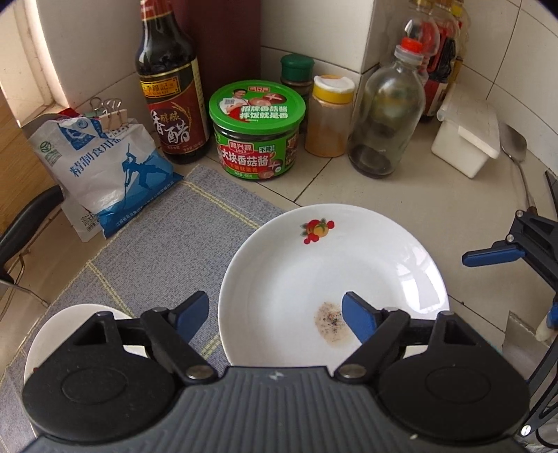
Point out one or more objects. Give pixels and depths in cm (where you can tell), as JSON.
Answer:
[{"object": "green jar", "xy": [258, 132], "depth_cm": 23.3}, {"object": "white plate", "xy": [331, 264], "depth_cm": 23.1}, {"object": "vinegar bottle", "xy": [167, 91], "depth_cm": 22.3}, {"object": "glass bottle", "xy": [387, 112]}, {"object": "salt bag", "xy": [104, 167], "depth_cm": 22.5}]

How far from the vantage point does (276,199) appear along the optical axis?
0.28 metres

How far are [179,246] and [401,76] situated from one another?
11.03 inches

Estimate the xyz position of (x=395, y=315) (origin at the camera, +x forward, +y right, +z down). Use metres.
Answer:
(0.094, 0.049, 0.033)

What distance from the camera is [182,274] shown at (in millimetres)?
231

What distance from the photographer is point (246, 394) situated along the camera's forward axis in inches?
2.00

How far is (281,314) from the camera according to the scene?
21.2 cm

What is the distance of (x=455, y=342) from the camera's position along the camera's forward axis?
0.07m

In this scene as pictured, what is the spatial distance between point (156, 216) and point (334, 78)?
0.853 ft

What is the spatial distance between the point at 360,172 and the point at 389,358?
280mm

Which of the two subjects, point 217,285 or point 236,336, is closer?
point 236,336

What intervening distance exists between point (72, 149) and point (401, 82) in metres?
0.35

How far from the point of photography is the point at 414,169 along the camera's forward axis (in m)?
0.32

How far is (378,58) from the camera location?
0.883 feet

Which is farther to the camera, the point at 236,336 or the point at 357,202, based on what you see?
the point at 357,202

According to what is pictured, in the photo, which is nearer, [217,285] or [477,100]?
[217,285]

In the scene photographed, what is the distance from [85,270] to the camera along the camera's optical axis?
22.5 centimetres

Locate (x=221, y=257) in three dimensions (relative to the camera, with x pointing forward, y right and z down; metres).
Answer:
(0.242, -0.051, 0.022)
